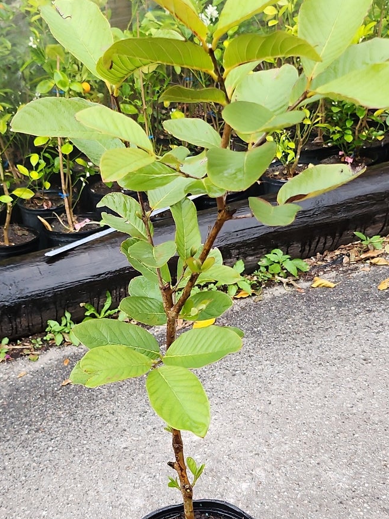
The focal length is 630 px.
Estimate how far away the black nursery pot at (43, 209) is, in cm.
316.8
